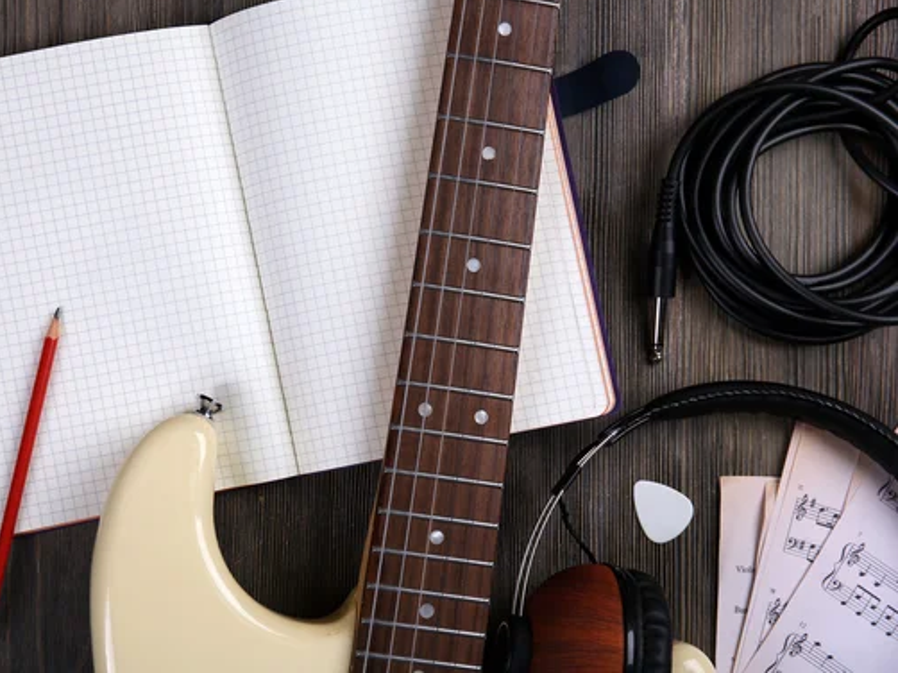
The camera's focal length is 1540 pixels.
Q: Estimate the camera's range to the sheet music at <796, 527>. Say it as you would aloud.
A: seven hundred fifteen millimetres
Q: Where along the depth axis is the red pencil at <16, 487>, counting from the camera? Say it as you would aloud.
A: six hundred ninety-one millimetres
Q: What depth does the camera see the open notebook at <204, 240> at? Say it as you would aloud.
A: seven hundred one millimetres
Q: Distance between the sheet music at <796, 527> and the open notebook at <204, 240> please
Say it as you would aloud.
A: three hundred four millimetres
